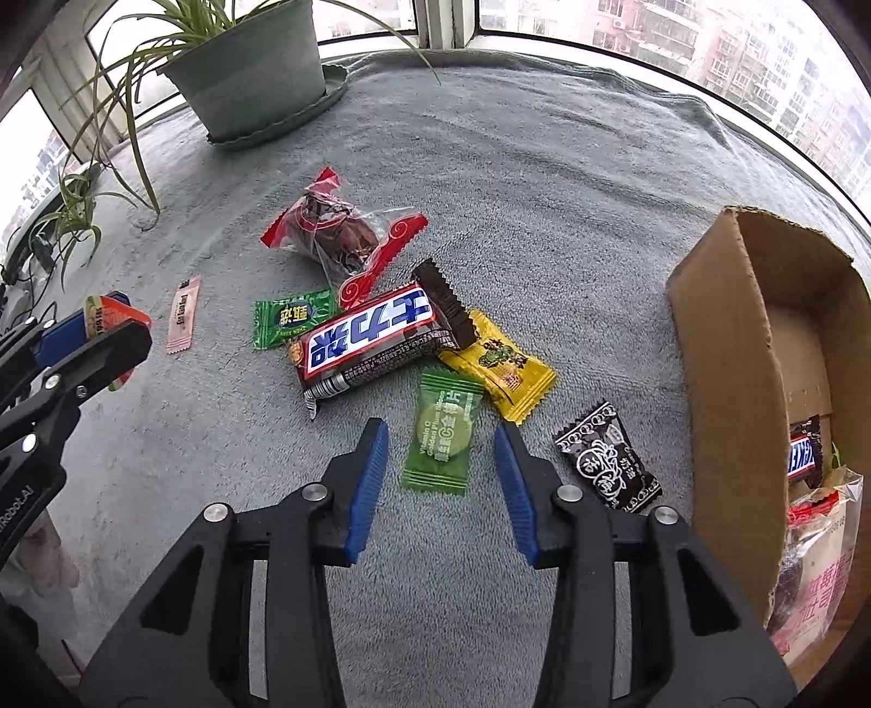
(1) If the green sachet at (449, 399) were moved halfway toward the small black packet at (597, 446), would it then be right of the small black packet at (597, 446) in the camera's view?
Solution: no
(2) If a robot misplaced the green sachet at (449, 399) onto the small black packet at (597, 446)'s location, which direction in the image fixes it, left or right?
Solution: left
